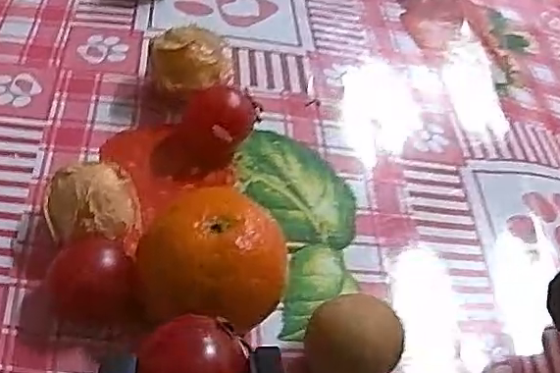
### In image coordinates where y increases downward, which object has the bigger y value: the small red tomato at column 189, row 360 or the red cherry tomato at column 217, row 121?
The small red tomato

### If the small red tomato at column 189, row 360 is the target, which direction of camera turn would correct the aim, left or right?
Left

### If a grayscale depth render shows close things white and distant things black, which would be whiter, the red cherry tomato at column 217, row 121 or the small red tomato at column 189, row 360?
The small red tomato

